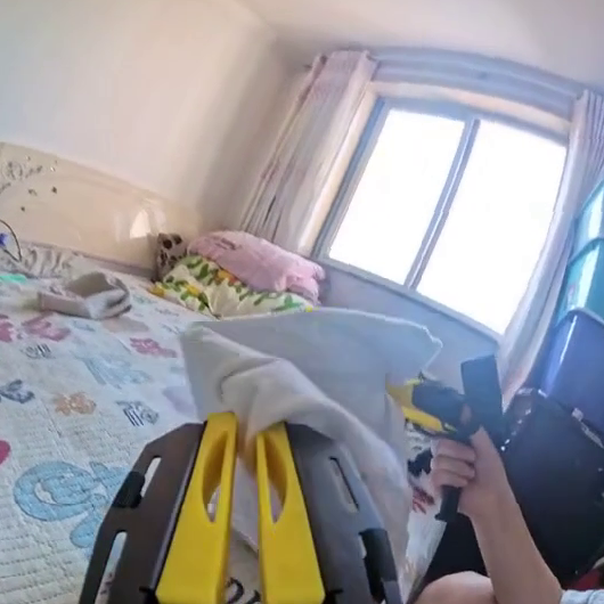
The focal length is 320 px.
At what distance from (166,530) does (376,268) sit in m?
2.35

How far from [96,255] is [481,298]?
248.6 centimetres

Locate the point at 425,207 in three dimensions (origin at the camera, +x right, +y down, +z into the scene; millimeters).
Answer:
(868, -691, 2223)

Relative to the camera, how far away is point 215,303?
5.593 feet

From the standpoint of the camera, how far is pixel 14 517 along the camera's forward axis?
0.15 metres

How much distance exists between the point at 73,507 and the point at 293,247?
88.75 inches

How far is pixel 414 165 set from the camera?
91.41 inches

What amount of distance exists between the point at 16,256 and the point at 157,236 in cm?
123.1

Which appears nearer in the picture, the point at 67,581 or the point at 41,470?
the point at 67,581

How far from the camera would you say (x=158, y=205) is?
7.409ft

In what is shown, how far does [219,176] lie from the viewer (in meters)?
2.60

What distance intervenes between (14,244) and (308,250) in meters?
1.95

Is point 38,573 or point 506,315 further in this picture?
point 506,315

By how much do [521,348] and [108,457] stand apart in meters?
1.72

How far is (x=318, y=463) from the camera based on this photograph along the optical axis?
0.283 feet

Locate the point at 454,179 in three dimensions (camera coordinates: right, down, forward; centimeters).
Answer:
(106.2, -90.2, 213.3)

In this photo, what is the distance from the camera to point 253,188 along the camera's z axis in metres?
2.54

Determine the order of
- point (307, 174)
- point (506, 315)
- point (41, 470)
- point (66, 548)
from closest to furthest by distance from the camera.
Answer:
point (66, 548) → point (41, 470) → point (506, 315) → point (307, 174)

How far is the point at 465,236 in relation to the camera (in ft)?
6.71

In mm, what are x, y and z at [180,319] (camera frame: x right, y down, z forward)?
(-484, 56, 1236)

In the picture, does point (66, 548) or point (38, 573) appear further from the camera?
point (66, 548)

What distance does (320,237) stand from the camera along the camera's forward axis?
2.54 meters

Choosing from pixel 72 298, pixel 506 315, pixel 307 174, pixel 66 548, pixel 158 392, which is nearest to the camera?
pixel 66 548
